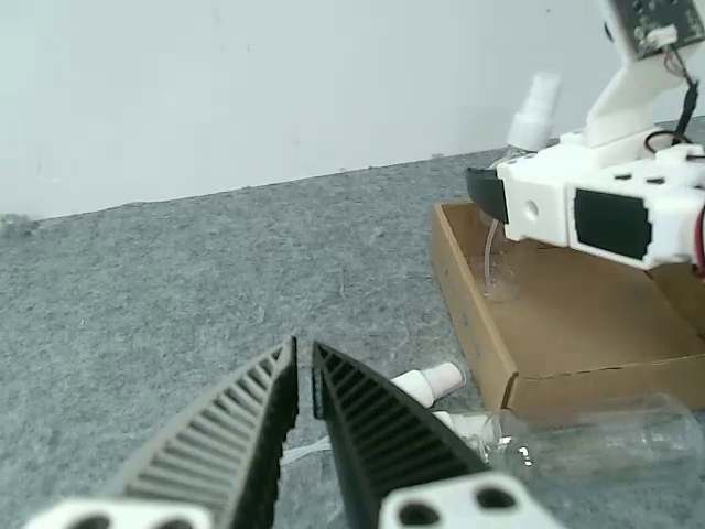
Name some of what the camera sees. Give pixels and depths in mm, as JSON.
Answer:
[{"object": "capped bottle", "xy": [498, 262], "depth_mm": 401}]

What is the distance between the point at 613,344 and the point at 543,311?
50 millimetres

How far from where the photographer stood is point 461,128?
0.583 metres

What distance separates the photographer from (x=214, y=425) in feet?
0.310

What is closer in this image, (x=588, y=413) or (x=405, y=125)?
(x=588, y=413)

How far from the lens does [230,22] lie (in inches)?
19.14

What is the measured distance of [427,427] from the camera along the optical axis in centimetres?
9.4

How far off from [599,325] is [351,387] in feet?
1.020

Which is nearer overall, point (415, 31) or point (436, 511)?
point (436, 511)

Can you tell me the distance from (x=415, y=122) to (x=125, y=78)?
1.003 ft

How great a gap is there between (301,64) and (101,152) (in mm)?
223

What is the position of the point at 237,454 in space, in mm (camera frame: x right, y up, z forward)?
(-19, -33, 87)

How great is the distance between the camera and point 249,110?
52.5cm

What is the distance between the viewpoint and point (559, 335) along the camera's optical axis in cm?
35.6

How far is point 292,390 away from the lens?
11.8cm

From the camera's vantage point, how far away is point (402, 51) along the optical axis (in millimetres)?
527

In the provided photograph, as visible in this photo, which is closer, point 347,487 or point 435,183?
point 347,487

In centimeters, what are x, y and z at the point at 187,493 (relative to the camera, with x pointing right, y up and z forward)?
(-2.5, -3.6, 7.9)
